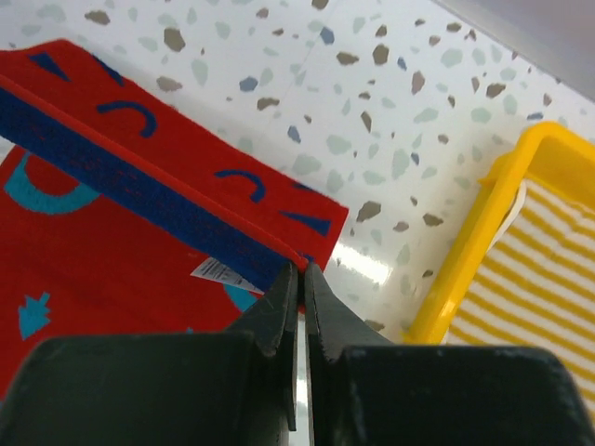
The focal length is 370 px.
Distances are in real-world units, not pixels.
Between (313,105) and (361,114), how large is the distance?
0.139 ft

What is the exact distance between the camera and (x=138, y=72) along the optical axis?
0.298 meters

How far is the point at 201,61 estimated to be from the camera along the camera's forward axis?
0.304 m

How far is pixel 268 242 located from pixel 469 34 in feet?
1.008

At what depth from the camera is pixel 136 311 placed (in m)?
0.293

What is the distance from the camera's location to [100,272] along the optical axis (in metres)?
0.292

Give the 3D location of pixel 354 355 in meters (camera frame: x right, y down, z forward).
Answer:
(0.004, 0.011, 0.033)

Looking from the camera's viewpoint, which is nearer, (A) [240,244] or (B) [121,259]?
(A) [240,244]

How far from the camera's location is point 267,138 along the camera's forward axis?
1.015 ft

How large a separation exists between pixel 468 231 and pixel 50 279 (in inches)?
13.49

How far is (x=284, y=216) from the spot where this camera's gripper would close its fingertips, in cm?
11.9

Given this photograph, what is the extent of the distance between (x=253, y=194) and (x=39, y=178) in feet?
0.568

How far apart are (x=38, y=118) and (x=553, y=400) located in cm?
19.6

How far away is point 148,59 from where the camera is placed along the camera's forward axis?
299 millimetres

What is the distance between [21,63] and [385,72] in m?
0.273

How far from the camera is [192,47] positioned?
303 mm

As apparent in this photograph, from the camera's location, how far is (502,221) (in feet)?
0.932

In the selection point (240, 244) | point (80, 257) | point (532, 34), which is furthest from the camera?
point (532, 34)

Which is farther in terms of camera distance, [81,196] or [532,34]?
[532,34]

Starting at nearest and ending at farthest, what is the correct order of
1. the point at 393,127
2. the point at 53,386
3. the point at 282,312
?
the point at 53,386 → the point at 282,312 → the point at 393,127

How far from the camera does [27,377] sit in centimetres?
3.2

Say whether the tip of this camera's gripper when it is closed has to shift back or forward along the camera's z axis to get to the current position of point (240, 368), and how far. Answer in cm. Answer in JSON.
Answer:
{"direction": "back", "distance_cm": 11.5}

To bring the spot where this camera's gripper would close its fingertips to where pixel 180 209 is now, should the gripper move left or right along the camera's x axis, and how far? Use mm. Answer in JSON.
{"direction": "left", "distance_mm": 53}

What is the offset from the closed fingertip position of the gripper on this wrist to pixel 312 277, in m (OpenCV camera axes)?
(0.004, -0.002, -0.026)

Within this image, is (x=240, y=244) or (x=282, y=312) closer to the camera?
(x=282, y=312)

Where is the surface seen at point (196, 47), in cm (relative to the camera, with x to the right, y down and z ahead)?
(-9.1, -15.1, 30.3)

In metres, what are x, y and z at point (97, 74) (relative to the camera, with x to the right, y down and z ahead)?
(-0.159, -0.118, 0.276)
